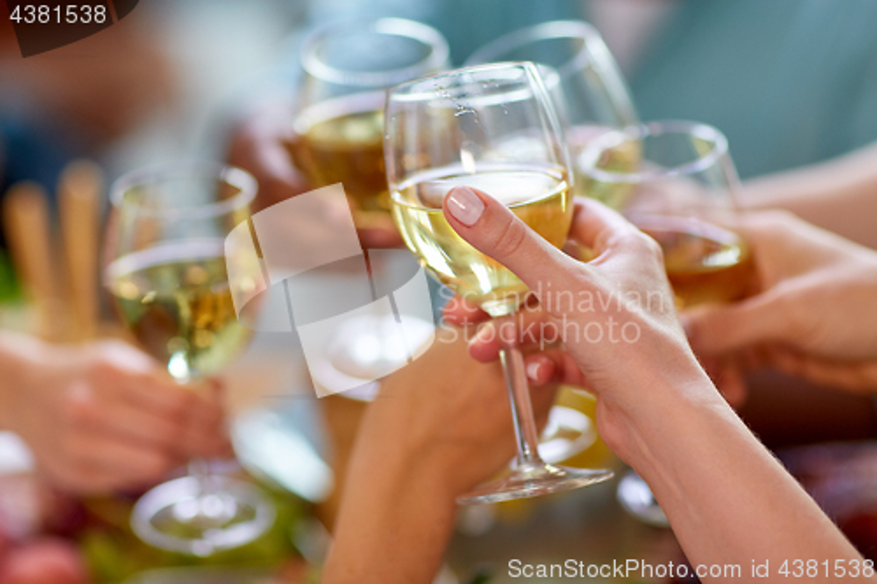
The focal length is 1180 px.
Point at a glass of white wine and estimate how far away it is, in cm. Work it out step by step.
Location: (500, 165)
Endpoints: (462, 71), (532, 495)
Size in pixels = sqrt((532 - 462)^2 + (495 - 71)^2) = 430 px
Actual size: about 19.0 cm
Distance = focal length * actual size / size in pixels = 1180 * 19.0 / 430 = 52.1 cm
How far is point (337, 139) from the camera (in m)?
0.716
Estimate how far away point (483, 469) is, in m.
0.632
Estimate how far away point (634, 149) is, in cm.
70.4
